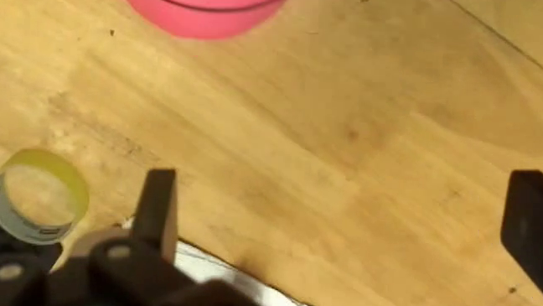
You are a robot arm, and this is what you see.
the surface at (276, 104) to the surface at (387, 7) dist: 11 centimetres
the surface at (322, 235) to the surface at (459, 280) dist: 12 centimetres
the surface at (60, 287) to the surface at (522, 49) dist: 39 centimetres
